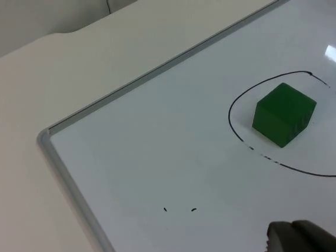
The breadth of the green cube at 283,114 is about 0.07 m.
